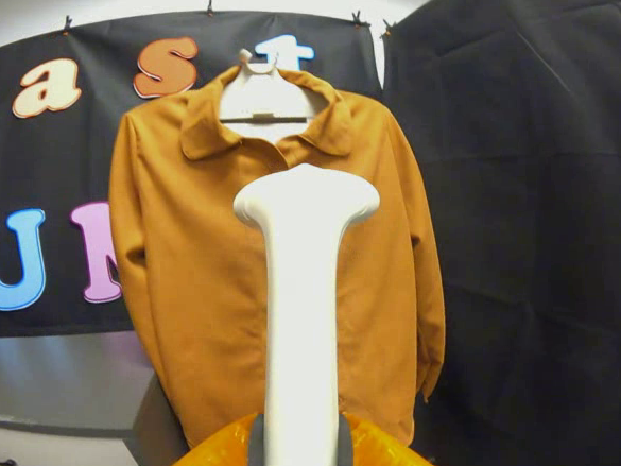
distance from the grey cabinet seen at x=41, y=401 to the orange shirt seen at x=211, y=274 (cm) = 30.6
measured depth of the grey cabinet seen at x=41, y=401 (cm) = 28.1
d(the spot at x=245, y=92, the white garment steamer seen at x=299, y=328) (cm) = 46.1
greater camera distance (the orange shirt seen at x=211, y=274, the spot at x=517, y=321) = spot at x=517, y=321
relative depth the spot at x=84, y=145 wrt the spot at x=282, y=88 (cm) = 36.0
range the spot at x=282, y=88 to the spot at x=84, y=145 (cm) = 72.6
the spot at x=517, y=321 ↔ the spot at x=447, y=180 distance (cm) = 50.1
